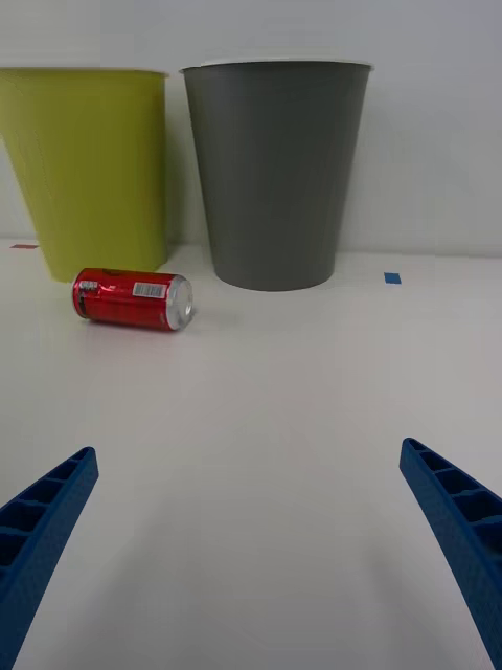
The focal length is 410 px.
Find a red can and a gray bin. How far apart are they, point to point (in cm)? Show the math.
Red can: at (159, 300), depth: about 36.9 cm
Gray bin: at (274, 161), depth: about 40.4 cm
Offset across the image: about 17.6 cm
Depth offset = 40.4 - 36.9 = 3.5 cm
Total distance = sqrt(offset across the image^2 + depth offset^2) = sqrt(17.6^2 + 3.5^2) = 17.9 cm
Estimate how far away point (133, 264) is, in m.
0.52
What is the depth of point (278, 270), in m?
0.47
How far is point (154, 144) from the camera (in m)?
0.47
